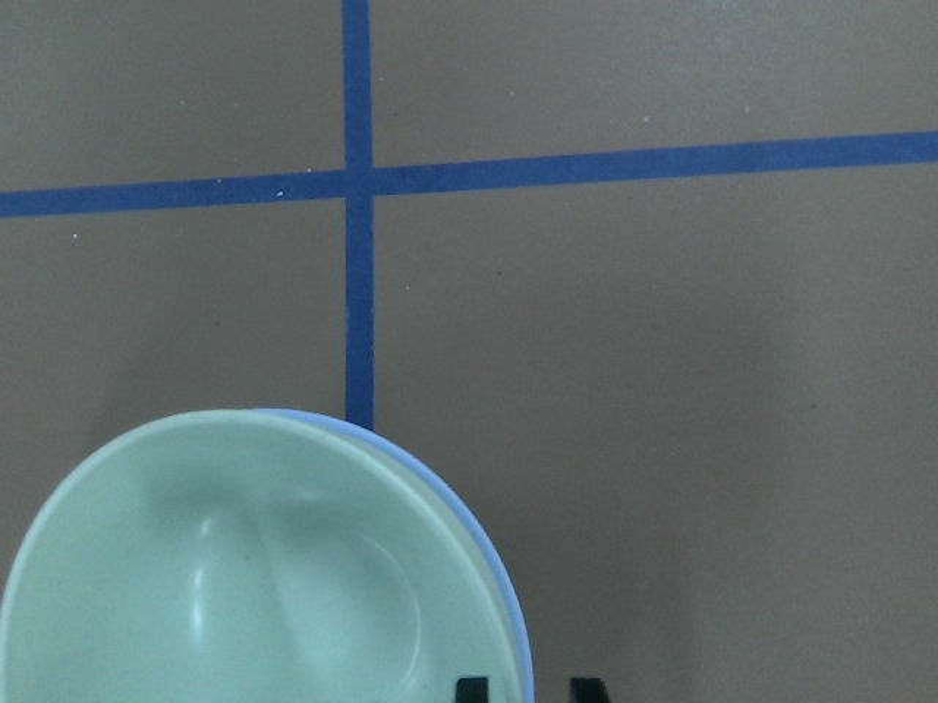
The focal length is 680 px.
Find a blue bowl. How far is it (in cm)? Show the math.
Position in the image: (516, 645)
Edges: (16, 555), (497, 555)
Size in the image = 497 − 16 = 481 px
True size ≈ 12.6 cm
Distance from the camera = focal length × true size / size in the image = 680 × 12.6 / 481 = 17.8 cm
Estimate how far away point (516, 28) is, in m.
0.24
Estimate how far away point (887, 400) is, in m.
0.21
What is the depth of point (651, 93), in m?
0.23
